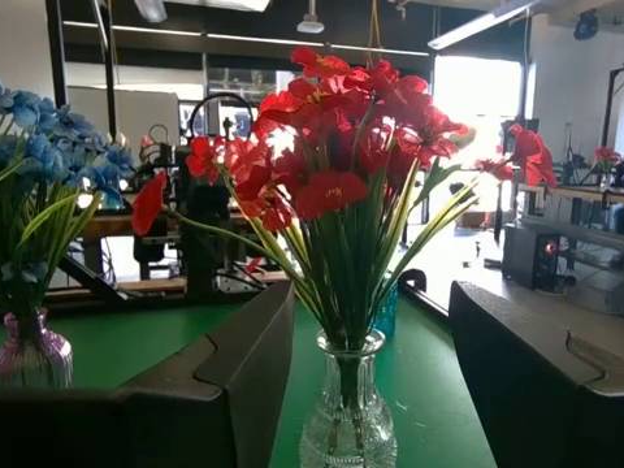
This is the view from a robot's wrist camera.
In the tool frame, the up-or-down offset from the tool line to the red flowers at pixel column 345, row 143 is 1.8 centimeters up.
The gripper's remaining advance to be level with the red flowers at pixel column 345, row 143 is 14.0 centimeters.
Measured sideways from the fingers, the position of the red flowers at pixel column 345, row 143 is 0.9 centimeters left.
